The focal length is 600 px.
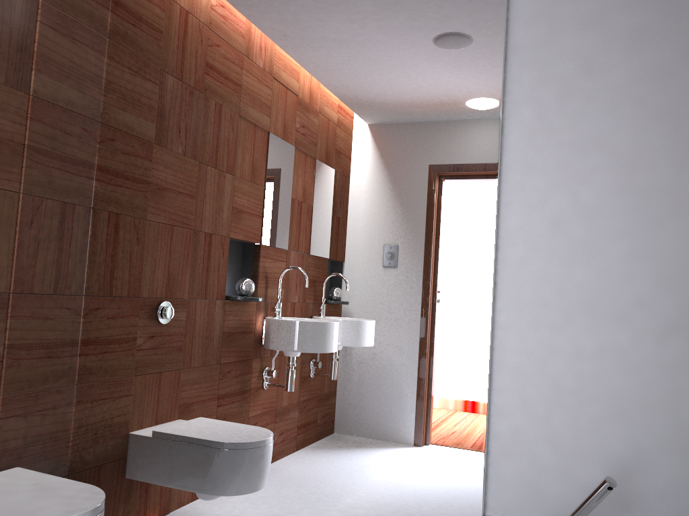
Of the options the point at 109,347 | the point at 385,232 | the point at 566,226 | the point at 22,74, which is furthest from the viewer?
the point at 109,347

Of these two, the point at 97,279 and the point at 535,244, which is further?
the point at 97,279

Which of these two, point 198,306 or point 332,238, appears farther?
point 198,306

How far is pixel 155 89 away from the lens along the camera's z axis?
6.89 feet

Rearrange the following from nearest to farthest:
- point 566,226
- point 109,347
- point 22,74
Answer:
point 566,226 < point 22,74 < point 109,347

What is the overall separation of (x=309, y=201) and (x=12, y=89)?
99 centimetres

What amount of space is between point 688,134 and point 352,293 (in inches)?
38.2

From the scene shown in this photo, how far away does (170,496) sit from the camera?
6.35 feet

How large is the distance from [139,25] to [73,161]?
551 mm

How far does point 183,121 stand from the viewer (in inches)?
80.5

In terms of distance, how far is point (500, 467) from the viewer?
1587 mm

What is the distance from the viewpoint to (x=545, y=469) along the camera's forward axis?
1547 mm

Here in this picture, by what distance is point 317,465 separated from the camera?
5.77 feet

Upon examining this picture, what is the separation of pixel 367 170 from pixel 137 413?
3.68 feet

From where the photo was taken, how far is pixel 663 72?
152 centimetres

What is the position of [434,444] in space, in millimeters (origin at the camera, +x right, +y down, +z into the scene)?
(246, 512, 1636)

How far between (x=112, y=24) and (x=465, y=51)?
133 centimetres

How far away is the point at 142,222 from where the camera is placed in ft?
6.80

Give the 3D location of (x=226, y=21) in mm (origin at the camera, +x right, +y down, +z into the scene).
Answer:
(-399, -798, 2014)

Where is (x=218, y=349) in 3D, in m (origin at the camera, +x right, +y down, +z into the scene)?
(-0.41, 0.29, 1.92)

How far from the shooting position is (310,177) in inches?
72.7

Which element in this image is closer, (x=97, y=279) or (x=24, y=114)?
(x=24, y=114)

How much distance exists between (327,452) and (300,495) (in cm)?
16
